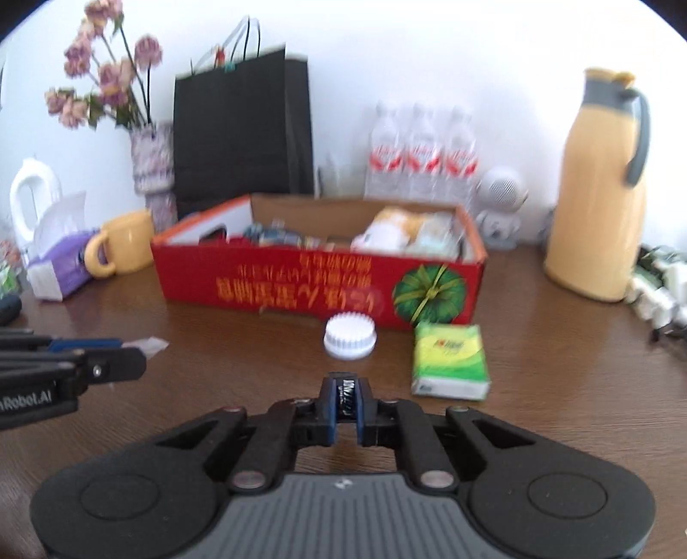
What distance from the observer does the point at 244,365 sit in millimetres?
236

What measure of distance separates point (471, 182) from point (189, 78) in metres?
0.54

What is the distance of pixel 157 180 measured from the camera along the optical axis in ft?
1.76

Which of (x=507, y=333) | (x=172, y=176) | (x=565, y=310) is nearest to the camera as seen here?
(x=507, y=333)

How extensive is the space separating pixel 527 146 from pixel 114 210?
1046 millimetres

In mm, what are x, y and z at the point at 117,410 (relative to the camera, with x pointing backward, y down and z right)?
(-184, 74, -168)

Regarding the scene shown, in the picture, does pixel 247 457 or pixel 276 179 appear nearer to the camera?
pixel 247 457

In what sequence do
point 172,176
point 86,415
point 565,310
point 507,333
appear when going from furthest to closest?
1. point 172,176
2. point 565,310
3. point 507,333
4. point 86,415

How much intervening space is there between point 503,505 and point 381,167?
1.702 ft

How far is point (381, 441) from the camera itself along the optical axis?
93 mm

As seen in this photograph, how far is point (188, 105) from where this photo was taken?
0.45 metres

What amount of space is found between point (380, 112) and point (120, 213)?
29.93 inches

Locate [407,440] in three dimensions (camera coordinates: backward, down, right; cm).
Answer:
(-7.3, 3.2, 1.5)

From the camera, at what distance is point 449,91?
0.44 metres

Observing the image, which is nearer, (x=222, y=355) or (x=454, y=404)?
(x=454, y=404)

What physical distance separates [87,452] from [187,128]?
1.812 feet

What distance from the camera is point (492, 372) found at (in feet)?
0.74

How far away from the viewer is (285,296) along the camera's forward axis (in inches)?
11.11

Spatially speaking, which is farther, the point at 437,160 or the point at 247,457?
the point at 437,160

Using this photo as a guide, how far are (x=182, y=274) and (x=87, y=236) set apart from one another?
0.27 m

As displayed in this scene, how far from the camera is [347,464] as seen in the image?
0.16 m

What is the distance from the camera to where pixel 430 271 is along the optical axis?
0.779 ft

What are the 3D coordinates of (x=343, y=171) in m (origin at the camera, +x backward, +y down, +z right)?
(-0.540, -0.252, -0.002)
